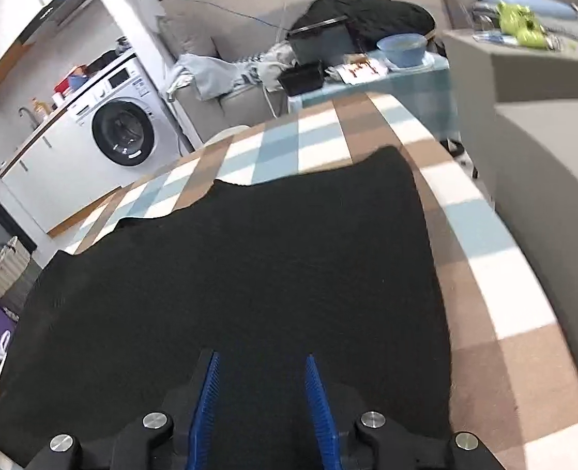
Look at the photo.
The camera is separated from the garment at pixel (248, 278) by 0.25 meters.
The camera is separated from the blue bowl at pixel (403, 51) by 0.88 meters.
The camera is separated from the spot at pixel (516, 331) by 0.15 meters.
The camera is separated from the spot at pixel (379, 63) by 0.95 meters.
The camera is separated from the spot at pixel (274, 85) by 1.48 meters.
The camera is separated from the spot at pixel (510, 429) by 0.11 meters.
